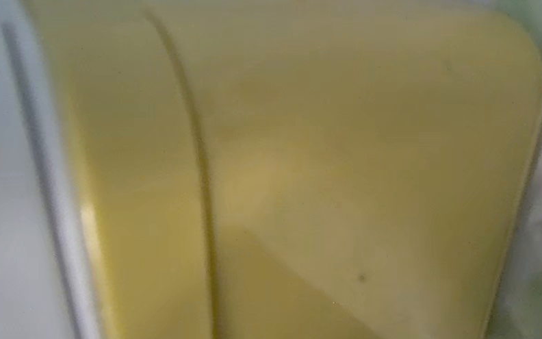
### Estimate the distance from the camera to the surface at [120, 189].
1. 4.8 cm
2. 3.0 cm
1.

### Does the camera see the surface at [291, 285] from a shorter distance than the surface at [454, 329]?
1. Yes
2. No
1.

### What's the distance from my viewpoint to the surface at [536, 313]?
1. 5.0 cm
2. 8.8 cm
2.

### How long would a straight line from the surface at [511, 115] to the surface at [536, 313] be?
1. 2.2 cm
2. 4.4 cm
2.

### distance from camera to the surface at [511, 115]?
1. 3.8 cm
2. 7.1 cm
2.

